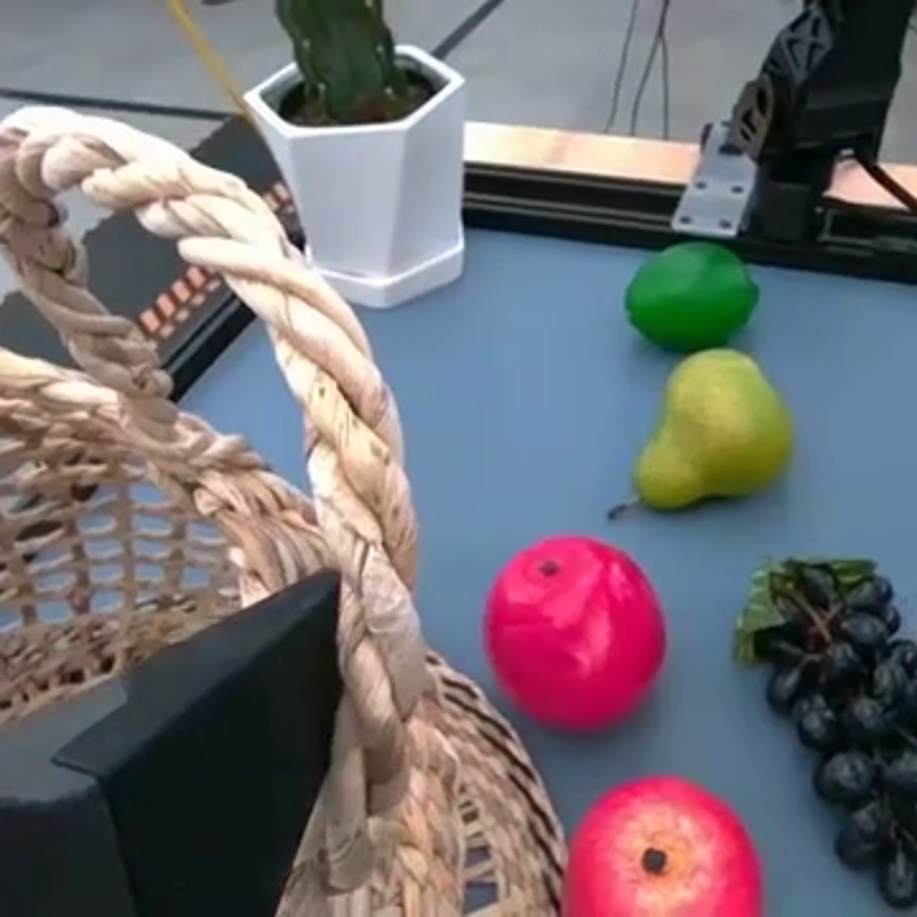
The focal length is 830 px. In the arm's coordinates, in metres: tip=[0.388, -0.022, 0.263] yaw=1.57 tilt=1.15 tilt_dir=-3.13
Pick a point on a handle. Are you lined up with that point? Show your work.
Handle: pixel (368, 650)
Going straight down, the gripper lands: below the image
Gap right in the image: about -0.033 m
Gap up in the image: about -0.012 m (measured in the arm's xy plane; from this camera angle, the point appears above the landing spot)
Image right, in the arm's axes = (cos(yaw), sin(yaw)) = (cos(1.57), sin(1.57)) = (0.001, 1.000)
Image up, in the arm's axes = (-sin(yaw), cos(yaw)) = (-1.000, 0.001)
Move = gap right * image right + gap up * image up = -0.033 * (0.001, 1.000) + (-0.012) * (-1.000, 0.001) = (0.012, -0.033) m
Target = tip + move = (0.388, -0.022) + (0.012, -0.033) = (0.400, -0.055) m
Distance to move = sqrt(0.012^2 + (-0.033)^2) = 0.035 m
Lined up (within 0.02 m)? 0.035 >= 0.02, so no
